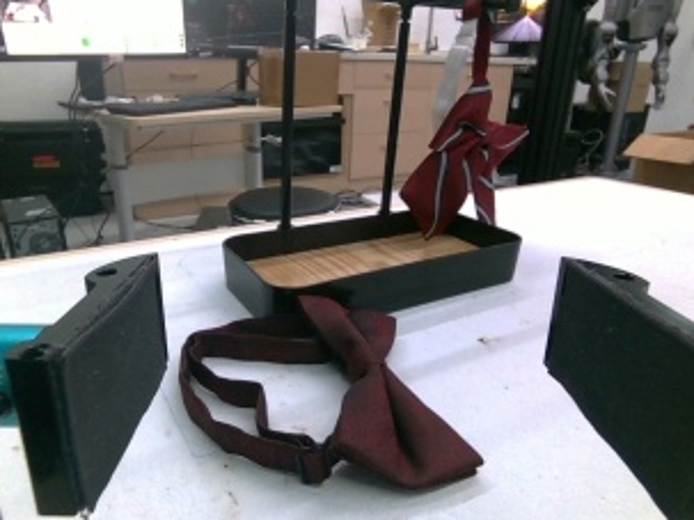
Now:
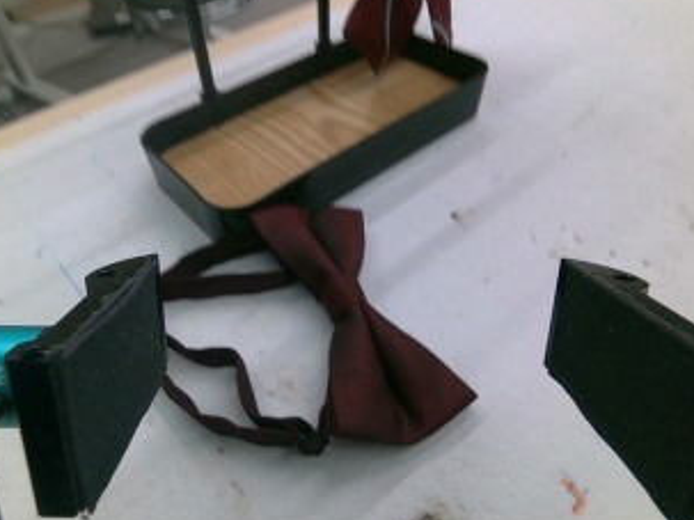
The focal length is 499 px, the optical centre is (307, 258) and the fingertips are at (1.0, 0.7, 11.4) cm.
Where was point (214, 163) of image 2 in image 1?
[276, 274]
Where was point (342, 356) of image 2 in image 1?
[355, 397]
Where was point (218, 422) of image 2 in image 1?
[227, 429]
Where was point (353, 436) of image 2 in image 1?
[354, 461]
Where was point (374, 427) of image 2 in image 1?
[375, 453]
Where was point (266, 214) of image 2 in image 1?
[311, 298]
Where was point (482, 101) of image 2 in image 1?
[516, 270]
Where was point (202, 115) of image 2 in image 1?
[275, 241]
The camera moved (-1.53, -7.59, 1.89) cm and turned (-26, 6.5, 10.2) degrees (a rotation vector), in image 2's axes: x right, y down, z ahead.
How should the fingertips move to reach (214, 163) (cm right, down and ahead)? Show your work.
Same point in image 1: (276, 274)
Lens distortion: small
Corrected for the turn = (276, 274) rotated by (26, -6.5, -10.2) degrees = (194, 45)
Disparity in y = 45 - 163 = -118 px
Pixels from centre = 45 - 258 = -213 px
Depth = (focal length × move down - pixels from centre × move ahead) / disparity = (499 × (-7.59) - (-213) × 1.89) / (-118) = (-3787.41 - (-402.57)) / (-118) = -3384.84 / (-118) = 28.7 cm
Right of the camera = (x - centre x) × depth / focal length = (214 - 307) × 28.7 / 499 = -5.3 cm
Down from the camera = (y - centre y) × depth / focal length = (163 - 258) × 28.7 / 499 = -5.5 cm
Offset = (right, down, depth) - fingertips = (-5.3, -5.5, 28.7) - (1.0, 0.7, 11.4) = (-6.3, -6.2, 17.3) cm
Would closing now pinch that exact spot? no
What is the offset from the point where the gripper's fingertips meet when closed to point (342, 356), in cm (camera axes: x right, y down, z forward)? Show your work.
Same point in image 1: (355, 397)
Lens distortion: small
Corrected for the turn = (355, 397) rotated by (26, -6.5, -10.2) degrees = (300, 162)
Disparity in y = 162 - 356 = -194 px
Pixels from centre = 162 - 258 = -96 px
Depth = (focal length × move down - pixels from centre × move ahead) / disparity = (499 × (-7.59) - (-96) × 1.89) / (-194) = (-3787.41 - (-181.44)) / (-194) = -3605.97 / (-194) = 18.6 cm
Right of the camera = (x - centre x) × depth / focal length = (342 - 307) × 18.6 / 499 = 1.3 cm
Down from the camera = (y - centre y) × depth / focal length = (356 - 258) × 18.6 / 499 = 3.7 cm
Offset = (right, down, depth) - fingertips = (1.3, 3.7, 18.6) - (1.0, 0.7, 11.4) = (0.3, 3.0, 7.2) cm
Would closing now pinch that exact spot? no
